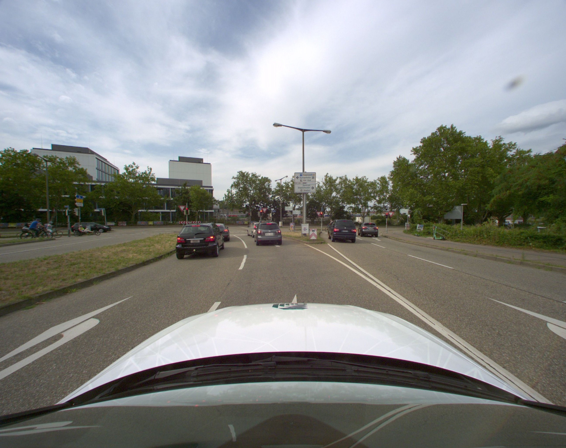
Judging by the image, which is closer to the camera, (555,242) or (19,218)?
(555,242)

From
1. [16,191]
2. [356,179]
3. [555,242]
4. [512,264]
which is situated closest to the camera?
[512,264]

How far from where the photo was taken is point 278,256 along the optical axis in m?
9.86

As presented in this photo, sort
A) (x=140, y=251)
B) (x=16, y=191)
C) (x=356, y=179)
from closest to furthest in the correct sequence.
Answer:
(x=140, y=251), (x=16, y=191), (x=356, y=179)

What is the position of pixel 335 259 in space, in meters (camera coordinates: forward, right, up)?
(8.82, 2.02, -1.50)

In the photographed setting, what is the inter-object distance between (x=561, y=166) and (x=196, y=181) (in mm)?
74061

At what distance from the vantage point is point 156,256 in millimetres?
9640

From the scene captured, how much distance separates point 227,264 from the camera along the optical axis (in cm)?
803

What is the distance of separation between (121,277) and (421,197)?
48232mm

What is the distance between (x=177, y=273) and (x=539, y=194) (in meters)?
17.6

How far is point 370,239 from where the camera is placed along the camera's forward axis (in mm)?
19699

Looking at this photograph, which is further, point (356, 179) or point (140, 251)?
point (356, 179)

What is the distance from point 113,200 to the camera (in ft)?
136

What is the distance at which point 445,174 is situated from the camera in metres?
41.2

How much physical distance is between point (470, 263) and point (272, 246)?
31.6 feet

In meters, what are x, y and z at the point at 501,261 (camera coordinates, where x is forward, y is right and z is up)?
(8.93, 9.04, -1.59)

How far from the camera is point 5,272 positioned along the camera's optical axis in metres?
5.72

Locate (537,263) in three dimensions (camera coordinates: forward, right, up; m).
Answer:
(7.63, 9.01, -1.45)

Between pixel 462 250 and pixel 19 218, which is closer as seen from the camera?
pixel 462 250

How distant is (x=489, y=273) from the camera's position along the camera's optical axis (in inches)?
255

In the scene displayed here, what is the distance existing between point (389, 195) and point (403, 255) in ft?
208

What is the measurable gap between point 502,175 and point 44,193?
5815 cm

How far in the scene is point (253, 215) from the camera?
180 ft
